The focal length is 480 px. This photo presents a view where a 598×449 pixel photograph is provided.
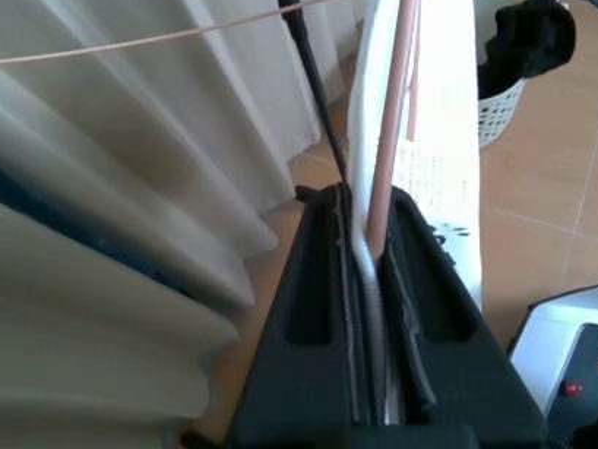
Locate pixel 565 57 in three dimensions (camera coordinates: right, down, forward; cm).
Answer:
(64.2, -40.3, 110.6)

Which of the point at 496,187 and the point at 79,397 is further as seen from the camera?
the point at 496,187

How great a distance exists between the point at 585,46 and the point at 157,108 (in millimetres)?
1365

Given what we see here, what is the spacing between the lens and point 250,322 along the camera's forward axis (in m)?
1.358

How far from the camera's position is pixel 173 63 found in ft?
2.623

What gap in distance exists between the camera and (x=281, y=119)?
1.259 m

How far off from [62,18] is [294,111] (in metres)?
0.741

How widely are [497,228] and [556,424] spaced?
554 millimetres

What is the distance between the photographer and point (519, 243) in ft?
4.237

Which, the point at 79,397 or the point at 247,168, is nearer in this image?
the point at 79,397

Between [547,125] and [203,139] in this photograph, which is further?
[547,125]

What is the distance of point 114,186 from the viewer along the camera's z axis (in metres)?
0.761

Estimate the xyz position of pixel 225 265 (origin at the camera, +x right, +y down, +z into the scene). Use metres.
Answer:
(-0.183, 0.103, 1.212)

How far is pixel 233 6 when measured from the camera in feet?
2.759

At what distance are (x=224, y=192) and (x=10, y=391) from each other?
572 mm

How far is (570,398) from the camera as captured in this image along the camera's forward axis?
95.0cm

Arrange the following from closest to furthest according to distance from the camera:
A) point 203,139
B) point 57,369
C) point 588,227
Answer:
1. point 57,369
2. point 203,139
3. point 588,227

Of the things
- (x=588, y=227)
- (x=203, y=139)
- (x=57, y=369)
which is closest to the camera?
(x=57, y=369)

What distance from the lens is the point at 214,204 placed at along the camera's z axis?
3.600 ft

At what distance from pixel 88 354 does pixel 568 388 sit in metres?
0.936

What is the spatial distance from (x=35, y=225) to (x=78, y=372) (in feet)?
1.013

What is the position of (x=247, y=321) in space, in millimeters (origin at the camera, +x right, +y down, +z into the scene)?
(-144, 274, 1363)

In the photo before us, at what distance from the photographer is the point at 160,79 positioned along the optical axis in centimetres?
79.8
